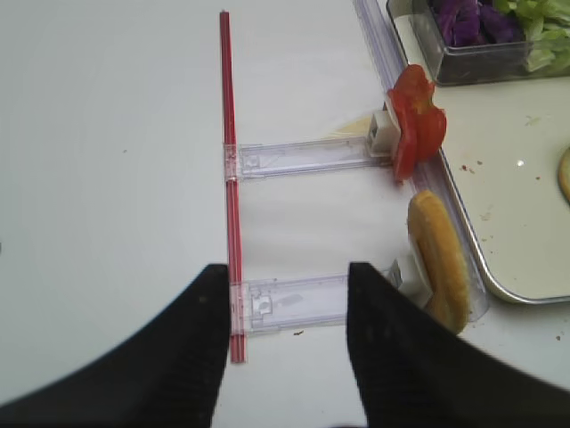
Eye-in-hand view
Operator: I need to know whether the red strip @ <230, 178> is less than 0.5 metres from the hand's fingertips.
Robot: yes
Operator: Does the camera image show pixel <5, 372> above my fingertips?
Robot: no
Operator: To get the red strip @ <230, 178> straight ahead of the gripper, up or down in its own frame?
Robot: down
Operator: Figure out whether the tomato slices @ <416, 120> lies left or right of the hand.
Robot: right
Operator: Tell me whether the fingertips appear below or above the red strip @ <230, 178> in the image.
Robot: below
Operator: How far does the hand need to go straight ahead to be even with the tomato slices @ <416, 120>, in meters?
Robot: around 0.258 metres
